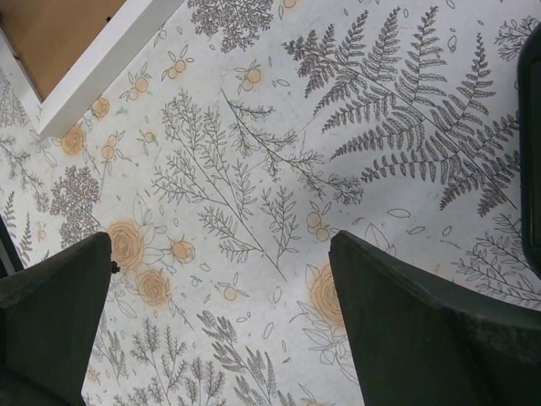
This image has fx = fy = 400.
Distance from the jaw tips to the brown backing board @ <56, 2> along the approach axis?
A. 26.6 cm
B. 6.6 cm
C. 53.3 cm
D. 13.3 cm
A
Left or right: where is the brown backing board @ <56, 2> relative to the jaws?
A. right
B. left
B
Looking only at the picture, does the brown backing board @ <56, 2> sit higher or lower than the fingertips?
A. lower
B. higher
B
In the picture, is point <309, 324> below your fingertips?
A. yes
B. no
A
